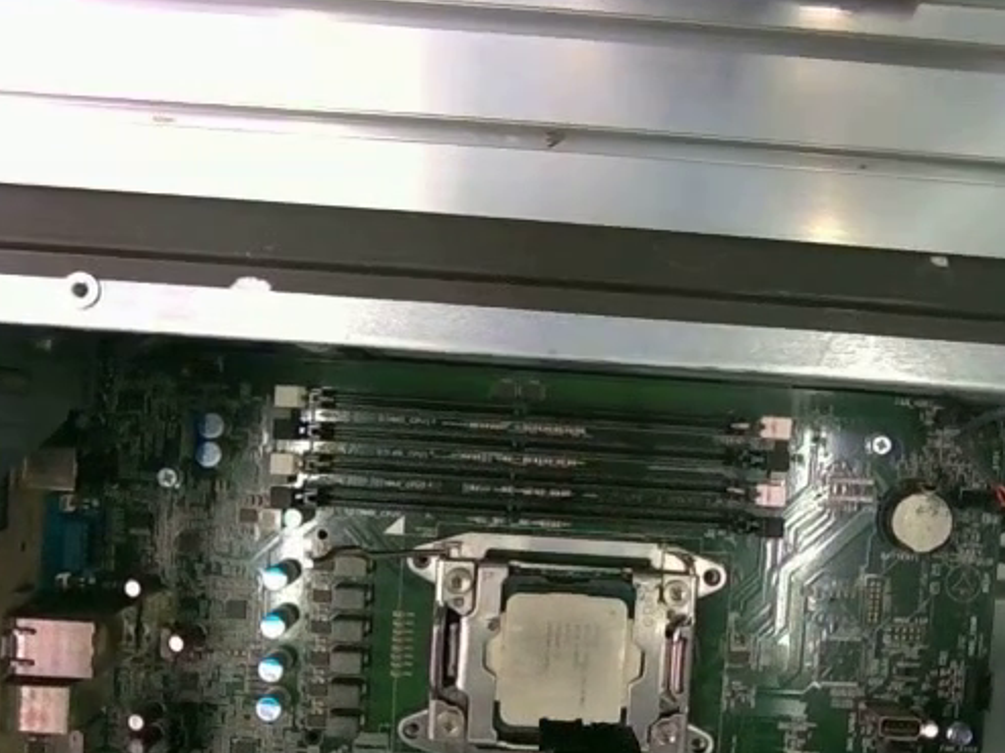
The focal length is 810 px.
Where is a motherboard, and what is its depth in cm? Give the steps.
Position in the image: (332, 570)
Edge pixels: (9, 626), (988, 678)
Size in pixels = √((988 − 9)² + (678 − 626)²) = 980 px
Actual size ≈ 30.7 cm
Depth = focal length × actual size / size in pixels = 810 × 30.7 / 980 = 25.4 cm
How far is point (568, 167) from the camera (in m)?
0.288
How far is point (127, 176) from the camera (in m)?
0.281
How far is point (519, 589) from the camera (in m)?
0.260
